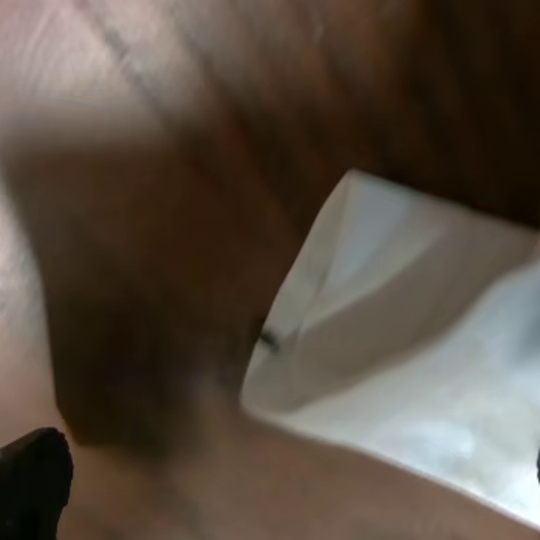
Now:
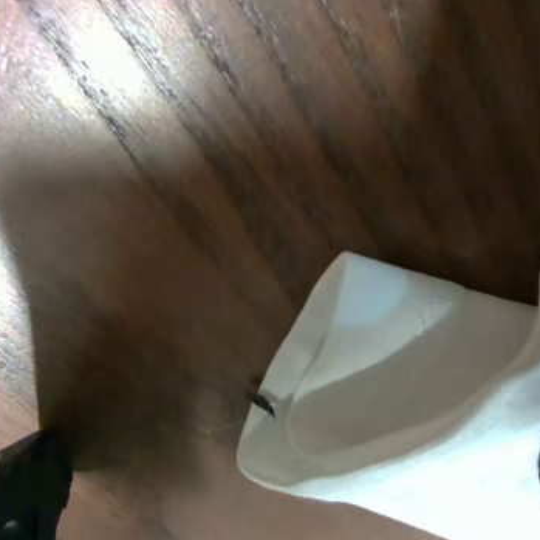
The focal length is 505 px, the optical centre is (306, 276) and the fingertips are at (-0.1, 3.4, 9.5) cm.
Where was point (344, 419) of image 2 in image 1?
[349, 354]
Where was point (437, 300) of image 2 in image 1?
[442, 220]
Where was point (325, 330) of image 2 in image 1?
[329, 258]
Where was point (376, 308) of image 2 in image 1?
[381, 231]
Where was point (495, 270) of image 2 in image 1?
[500, 188]
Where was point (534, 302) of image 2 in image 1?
[539, 224]
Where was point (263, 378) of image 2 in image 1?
[267, 316]
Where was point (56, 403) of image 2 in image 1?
[58, 346]
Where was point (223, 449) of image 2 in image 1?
[226, 390]
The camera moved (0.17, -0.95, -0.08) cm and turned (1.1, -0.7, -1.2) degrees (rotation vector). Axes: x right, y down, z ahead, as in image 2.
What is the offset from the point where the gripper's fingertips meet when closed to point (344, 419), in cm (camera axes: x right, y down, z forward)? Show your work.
Match in image 1: (349, 354)
Lens distortion: small
Without the rotation = (349, 354) rotated by (-1.1, 0.7, 1.2) degrees = (354, 365)
Disparity in y = 365 − 419 = -54 px
Pixels from centre = 365 − 276 = 89 px
Depth = (focal length × move down − pixels from centre × move ahead) ÷ disparity = (505 × (-0.95) − 89 × (-0.08)) ÷ (-54) = (-479.75 − (-7.12)) ÷ (-54) = -472.63 ÷ (-54) = 8.8 cm
Right of the camera = (x − centre x) × depth ÷ focal length = (344 − 306) × 8.8 ÷ 505 = 0.7 cm
Down from the camera = (y − centre y) × depth ÷ focal length = (419 − 276) × 8.8 ÷ 505 = 2.5 cm
From the fingertips = (right, down, depth) − fingertips = (0.7, 2.5, 8.8) − (-0.1, 3.4, 9.5) = (0.8, -0.9, -0.7) cm
Is that point where the fingertips would close? maybe
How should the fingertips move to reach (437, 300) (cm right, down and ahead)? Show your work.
Match in image 1: (442, 220)
Lens distortion: small
Without the rotation = (442, 220) rotated by (-1.1, 0.7, 1.2) degrees = (449, 233)
Disparity in y = 233 − 300 = -67 px
Pixels from centre = 233 − 276 = -43 px
Depth = (focal length × move down − pixels from centre × move ahead) ÷ disparity = (505 × (-0.95) − (-43) × (-0.08)) ÷ (-67) = (-479.75 − 3.44) ÷ (-67) = -483.19 ÷ (-67) = 7.2 cm
Right of the camera = (x − centre x) × depth ÷ focal length = (437 − 306) × 7.2 ÷ 505 = 1.9 cm
Down from the camera = (y − centre y) × depth ÷ focal length = (300 − 276) × 7.2 ÷ 505 = 0.3 cm
From the fingertips = (right, down, depth) − fingertips = (1.9, 0.3, 7.2) − (-0.1, 3.4, 9.5) = (2.0, -3.1, -2.3) cm
Is that point where the fingertips would close? no
